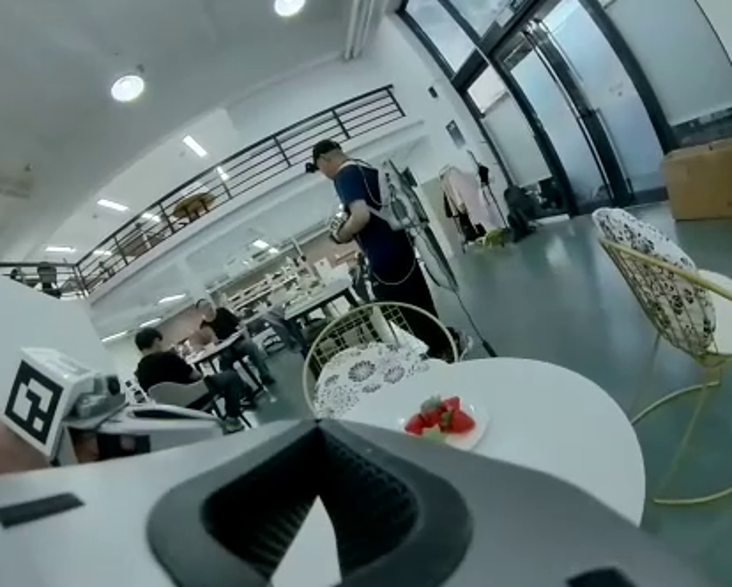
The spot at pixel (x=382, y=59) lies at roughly 4.4 m from the camera.
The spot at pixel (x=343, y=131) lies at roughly 4.7 m from the camera.
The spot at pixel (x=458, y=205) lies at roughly 4.4 m from the camera.
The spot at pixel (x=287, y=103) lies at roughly 4.4 m from the camera.
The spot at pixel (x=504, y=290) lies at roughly 2.6 m from the camera.
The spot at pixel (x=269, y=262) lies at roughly 4.8 m from the camera.
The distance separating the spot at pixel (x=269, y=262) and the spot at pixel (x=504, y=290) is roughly 3.9 m.
